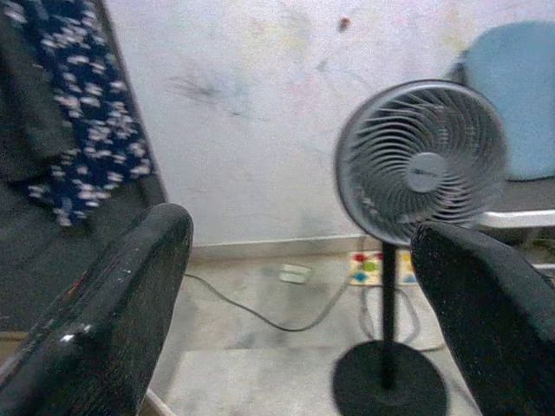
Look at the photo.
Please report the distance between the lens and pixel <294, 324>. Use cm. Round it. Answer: 112
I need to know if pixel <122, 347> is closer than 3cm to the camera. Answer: No
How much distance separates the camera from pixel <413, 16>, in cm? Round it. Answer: 103
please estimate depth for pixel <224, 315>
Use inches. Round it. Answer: 47
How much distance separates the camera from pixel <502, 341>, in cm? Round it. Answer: 6
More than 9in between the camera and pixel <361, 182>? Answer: Yes
